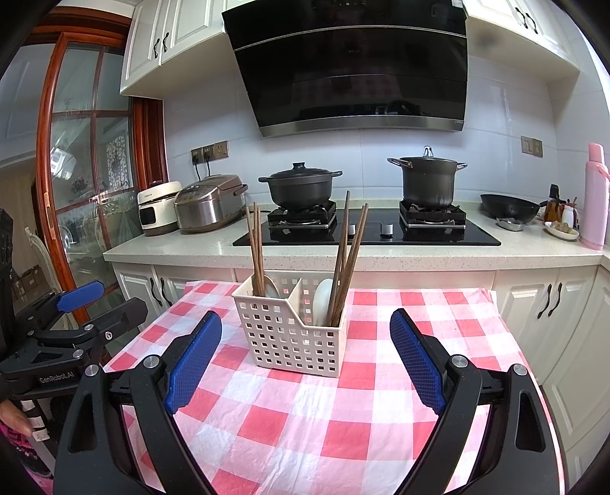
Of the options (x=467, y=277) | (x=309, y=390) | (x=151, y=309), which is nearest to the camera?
(x=309, y=390)

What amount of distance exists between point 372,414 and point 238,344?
0.277m

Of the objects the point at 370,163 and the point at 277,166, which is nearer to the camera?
the point at 370,163

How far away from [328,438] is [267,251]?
47.5 cm

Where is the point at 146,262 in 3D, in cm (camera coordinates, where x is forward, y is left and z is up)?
(74.0, 60.0, -4.1)

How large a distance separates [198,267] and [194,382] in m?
0.674

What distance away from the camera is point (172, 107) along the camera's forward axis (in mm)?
1090

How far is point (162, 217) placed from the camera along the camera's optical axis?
0.952 m

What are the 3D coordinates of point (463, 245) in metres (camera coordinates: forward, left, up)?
(0.524, -0.415, 0.016)

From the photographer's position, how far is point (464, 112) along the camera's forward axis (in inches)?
26.77

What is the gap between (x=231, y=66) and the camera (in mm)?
906

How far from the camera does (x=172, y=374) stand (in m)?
0.069

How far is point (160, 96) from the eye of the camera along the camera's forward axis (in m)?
1.022

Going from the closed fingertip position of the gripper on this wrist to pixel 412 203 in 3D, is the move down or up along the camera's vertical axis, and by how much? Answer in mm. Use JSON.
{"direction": "up", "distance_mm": 194}

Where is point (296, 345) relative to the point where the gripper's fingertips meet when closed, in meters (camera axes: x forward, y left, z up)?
(0.184, 0.015, -0.094)

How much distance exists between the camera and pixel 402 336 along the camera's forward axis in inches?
4.10

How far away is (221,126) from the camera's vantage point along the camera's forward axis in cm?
108.3

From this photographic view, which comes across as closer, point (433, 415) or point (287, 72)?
point (433, 415)

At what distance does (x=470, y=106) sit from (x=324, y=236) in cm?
97.8

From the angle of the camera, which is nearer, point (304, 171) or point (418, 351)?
point (418, 351)

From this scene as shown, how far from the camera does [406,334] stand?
9.9 cm

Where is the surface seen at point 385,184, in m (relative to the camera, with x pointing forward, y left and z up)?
(1.016, -0.366, 0.310)

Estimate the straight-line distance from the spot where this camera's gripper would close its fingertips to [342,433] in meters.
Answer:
0.223

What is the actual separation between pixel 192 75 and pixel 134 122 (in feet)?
1.655

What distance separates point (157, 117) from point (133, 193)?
546mm

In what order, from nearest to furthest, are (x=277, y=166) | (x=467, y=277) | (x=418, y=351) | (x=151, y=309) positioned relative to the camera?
(x=418, y=351) → (x=467, y=277) → (x=151, y=309) → (x=277, y=166)

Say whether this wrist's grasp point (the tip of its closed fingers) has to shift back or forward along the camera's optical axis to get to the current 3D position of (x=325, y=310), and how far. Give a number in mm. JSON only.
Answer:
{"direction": "forward", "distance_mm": 199}
